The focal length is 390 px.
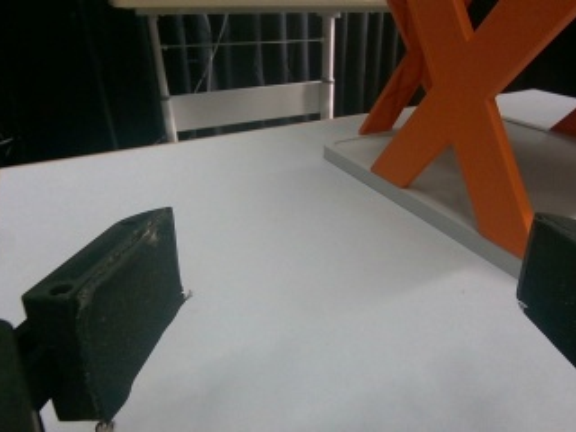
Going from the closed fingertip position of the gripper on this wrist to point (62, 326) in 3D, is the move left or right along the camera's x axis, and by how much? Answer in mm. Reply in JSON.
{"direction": "left", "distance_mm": 53}

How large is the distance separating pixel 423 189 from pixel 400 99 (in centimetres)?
15.2

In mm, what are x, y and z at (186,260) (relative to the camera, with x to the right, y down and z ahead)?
(-58, 25, 229)

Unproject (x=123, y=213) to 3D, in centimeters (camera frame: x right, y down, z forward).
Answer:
(-11.5, -0.2, 28.0)

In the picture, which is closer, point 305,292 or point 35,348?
point 35,348

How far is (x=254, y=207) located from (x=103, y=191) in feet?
0.407

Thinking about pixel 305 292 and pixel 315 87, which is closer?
pixel 305 292

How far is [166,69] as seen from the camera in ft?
6.865

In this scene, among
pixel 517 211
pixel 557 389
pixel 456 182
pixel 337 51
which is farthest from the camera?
pixel 337 51

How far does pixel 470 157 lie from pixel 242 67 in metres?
2.214

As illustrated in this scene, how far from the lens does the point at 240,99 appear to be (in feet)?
5.863

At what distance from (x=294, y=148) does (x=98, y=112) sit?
1.666 m

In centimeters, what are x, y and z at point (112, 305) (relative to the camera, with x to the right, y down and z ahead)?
(-3.2, 1.6, 7.3)

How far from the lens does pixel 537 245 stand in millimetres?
89

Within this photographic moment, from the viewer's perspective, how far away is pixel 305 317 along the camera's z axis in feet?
0.602

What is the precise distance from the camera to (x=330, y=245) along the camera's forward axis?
235 millimetres

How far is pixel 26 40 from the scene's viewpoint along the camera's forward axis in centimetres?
164.1

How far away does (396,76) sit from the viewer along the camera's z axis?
0.383 meters

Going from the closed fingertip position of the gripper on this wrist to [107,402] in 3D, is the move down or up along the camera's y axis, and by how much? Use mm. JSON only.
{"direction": "down", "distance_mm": 26}

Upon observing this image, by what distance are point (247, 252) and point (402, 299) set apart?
92mm

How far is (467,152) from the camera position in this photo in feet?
0.688

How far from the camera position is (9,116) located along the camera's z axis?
5.387ft

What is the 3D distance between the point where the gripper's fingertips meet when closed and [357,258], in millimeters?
114

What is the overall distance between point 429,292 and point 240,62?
2.247m

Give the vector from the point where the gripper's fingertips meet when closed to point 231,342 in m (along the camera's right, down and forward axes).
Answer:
(-0.042, 0.048, 0.059)

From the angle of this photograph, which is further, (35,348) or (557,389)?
(557,389)

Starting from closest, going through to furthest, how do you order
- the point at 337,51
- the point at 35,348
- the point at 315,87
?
the point at 35,348
the point at 315,87
the point at 337,51
